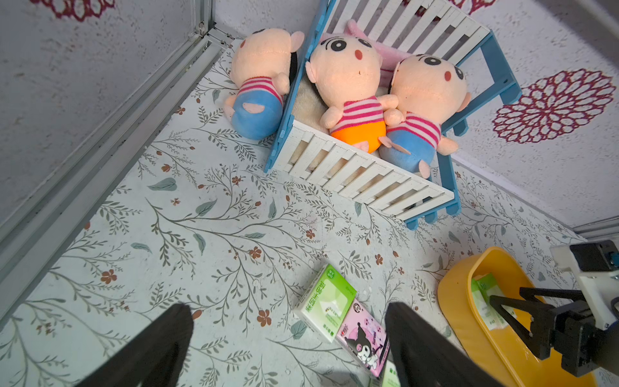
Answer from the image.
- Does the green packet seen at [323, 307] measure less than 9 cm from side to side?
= Yes.
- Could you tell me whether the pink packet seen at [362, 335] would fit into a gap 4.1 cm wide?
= No.
